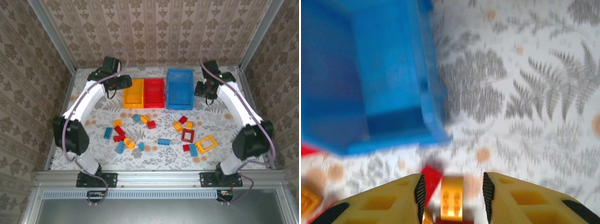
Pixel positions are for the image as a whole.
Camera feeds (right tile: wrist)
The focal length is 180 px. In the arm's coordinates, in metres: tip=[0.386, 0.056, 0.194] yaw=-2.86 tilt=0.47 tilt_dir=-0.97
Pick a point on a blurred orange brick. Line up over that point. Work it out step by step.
Blurred orange brick: at (451, 203)
Where the gripper would land: (471, 135)
Gap right in the picture ≈ -0.029 m
Gap up in the picture ≈ -0.095 m
Picture right, in the arm's axes = (cos(yaw), sin(yaw)) = (cos(-2.86), sin(-2.86)) = (-0.961, -0.278)
Picture up, in the arm's axes = (-sin(yaw), cos(yaw)) = (0.278, -0.961)
Move = gap right × picture right + gap up × picture up = -0.029 × (-0.961, -0.278) + (-0.095) × (0.278, -0.961) = (0.001, 0.099) m
Target = tip + move = (0.386, 0.056) + (0.001, 0.099) = (0.387, 0.155) m
Length of the move = √(0.001² + 0.099²) = 0.099 m
Lined up before moving (within 0.02 m)? 0.099 ≥ 0.02, so no
